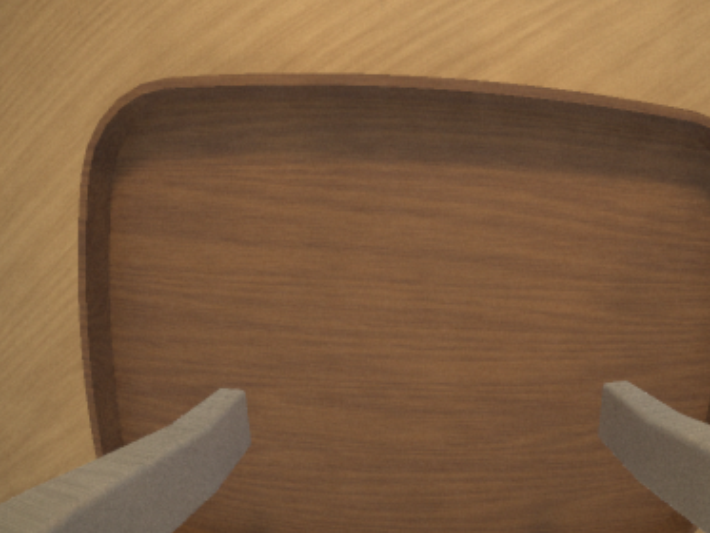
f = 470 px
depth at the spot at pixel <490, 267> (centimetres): 17.4
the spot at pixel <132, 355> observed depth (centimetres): 19.6
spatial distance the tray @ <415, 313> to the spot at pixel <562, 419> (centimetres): 7.8
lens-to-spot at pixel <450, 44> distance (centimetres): 17.1
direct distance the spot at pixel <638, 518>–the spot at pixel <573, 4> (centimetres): 24.2
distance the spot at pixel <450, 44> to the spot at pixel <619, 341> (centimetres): 14.1
